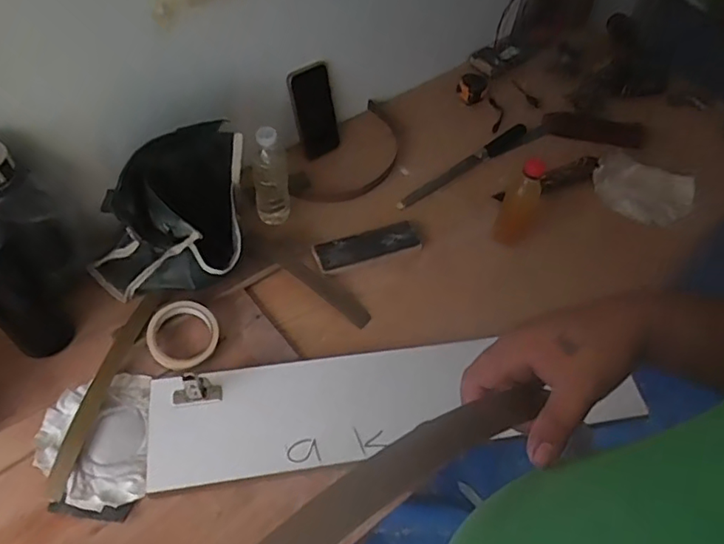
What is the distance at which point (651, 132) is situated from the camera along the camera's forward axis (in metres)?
1.155

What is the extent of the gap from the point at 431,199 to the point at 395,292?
0.195m

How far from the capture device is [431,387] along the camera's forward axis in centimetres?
79.7

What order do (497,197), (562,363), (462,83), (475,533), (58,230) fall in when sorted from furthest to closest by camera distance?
(462,83), (497,197), (58,230), (562,363), (475,533)

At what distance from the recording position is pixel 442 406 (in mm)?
790

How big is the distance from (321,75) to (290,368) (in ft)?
1.672

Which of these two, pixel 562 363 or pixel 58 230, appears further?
pixel 58 230

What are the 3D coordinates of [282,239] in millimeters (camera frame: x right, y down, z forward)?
(-141, -59, 1023)

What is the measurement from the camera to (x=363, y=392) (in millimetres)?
786

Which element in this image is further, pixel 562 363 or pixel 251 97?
pixel 251 97

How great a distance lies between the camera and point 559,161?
1076 millimetres

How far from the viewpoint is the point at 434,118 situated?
1182mm

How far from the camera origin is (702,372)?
383 mm

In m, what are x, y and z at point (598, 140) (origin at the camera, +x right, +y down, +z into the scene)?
(0.471, -0.261, 1.143)

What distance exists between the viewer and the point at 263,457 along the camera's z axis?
0.734m

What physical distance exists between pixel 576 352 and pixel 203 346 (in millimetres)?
586

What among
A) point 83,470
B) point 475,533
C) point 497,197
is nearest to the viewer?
point 475,533

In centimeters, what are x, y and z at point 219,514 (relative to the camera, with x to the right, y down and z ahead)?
(-17.6, 29.8, 70.9)

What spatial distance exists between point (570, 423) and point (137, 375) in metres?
0.622

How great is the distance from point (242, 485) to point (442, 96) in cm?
83.1

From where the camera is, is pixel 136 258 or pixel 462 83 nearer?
pixel 136 258

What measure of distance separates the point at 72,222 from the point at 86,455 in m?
0.333

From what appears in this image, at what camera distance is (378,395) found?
0.787 meters
